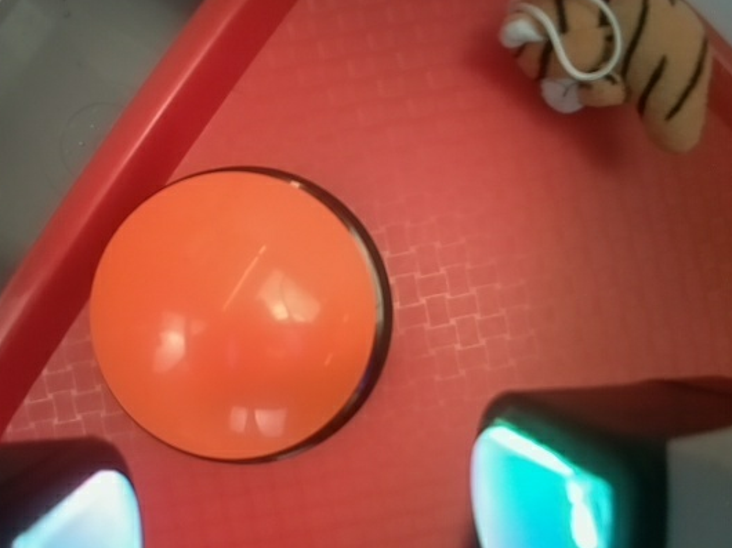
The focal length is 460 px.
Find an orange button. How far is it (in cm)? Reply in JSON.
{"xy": [238, 311], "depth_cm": 10.6}
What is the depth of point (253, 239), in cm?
10.7
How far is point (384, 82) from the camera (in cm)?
14.0
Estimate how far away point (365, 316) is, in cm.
10.8
